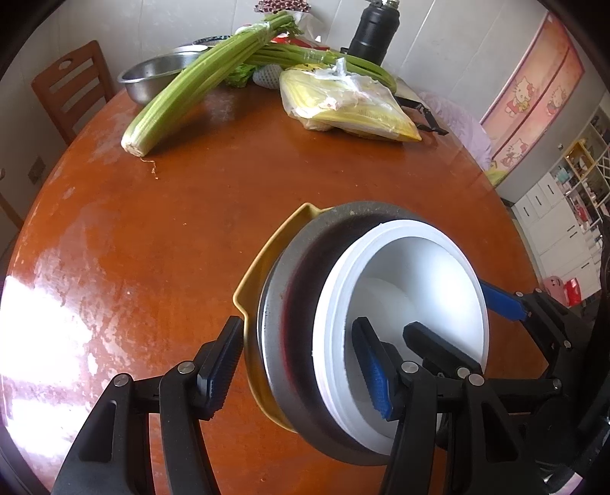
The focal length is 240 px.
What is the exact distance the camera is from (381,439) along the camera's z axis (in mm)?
68

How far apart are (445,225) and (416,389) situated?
0.883 ft

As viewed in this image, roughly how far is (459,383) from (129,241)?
9.53 inches

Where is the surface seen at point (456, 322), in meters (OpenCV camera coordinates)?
(0.091, 0.036, 0.113)

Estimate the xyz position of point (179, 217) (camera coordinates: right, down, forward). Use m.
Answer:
(-0.108, -0.038, 0.188)

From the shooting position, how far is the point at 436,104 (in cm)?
84.3

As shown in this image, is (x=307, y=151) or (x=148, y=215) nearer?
(x=148, y=215)

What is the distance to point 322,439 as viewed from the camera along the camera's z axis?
72 millimetres

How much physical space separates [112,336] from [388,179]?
0.335 meters

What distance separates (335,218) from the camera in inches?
4.33

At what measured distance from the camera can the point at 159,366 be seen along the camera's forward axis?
0.131m

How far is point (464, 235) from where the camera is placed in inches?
10.60

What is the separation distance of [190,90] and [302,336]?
11.26 inches

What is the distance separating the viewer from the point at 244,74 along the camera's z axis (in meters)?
0.318

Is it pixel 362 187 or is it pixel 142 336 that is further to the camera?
pixel 362 187

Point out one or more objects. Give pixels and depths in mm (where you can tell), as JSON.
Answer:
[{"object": "round reddish-brown wooden desk", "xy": [190, 228], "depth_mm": 186}, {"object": "black flask", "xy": [376, 30]}, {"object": "yellow plastic dish", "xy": [259, 266]}, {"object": "round steel basin", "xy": [152, 76]}, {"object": "wooden chair", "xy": [68, 91]}, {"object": "white bowl", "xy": [419, 281], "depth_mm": 129}]

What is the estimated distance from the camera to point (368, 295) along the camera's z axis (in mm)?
132

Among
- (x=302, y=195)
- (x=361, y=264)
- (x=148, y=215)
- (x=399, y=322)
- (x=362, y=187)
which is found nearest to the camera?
(x=361, y=264)
